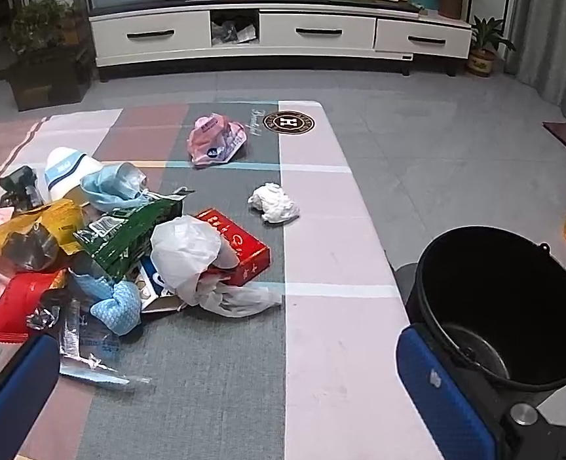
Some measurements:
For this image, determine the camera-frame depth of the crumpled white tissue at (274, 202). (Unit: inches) Maybe 17.4 in.
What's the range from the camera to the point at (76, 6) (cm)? 160.8 cm or so.
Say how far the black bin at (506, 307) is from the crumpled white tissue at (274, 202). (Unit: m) approx 0.333 m
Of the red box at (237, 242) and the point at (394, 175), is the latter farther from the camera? Yes.
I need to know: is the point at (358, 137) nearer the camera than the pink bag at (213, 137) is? No.
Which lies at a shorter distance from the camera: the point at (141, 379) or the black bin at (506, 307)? The point at (141, 379) is nearer.
